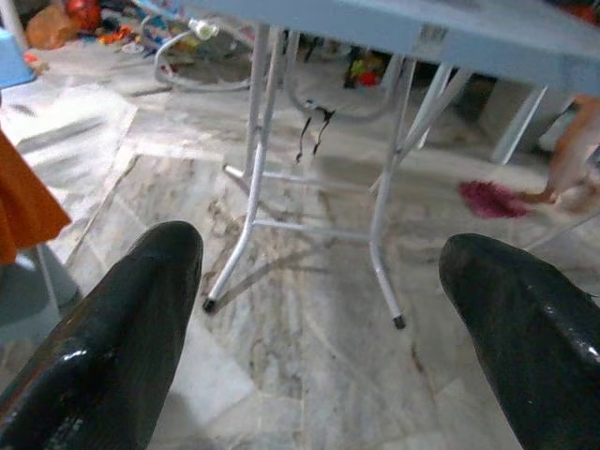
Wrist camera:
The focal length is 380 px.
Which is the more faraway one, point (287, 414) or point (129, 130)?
Point (129, 130)
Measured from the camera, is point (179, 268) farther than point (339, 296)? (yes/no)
No
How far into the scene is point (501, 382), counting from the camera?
3.0 in
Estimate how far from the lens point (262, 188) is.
52.4 in
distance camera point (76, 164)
49.1 in
